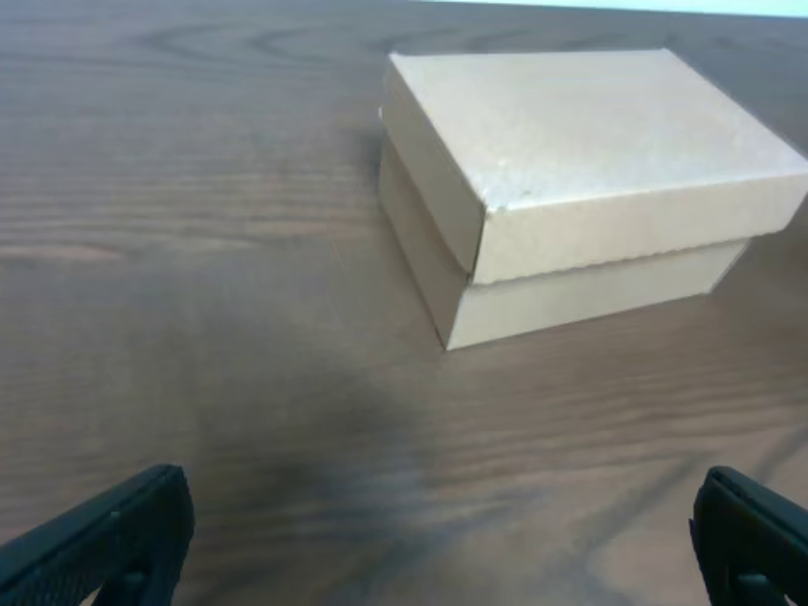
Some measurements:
Looking through the wrist camera, the vertical separation between the gripper's forward line and the box @ (586, 177) is 1.6 cm up.
Lining my fingers up with the box @ (586, 177) takes a sideways move of 6.6 cm to the right.
In the pointing direction, the distance still to close between the jaws and the box @ (586, 177) is 17.2 cm.
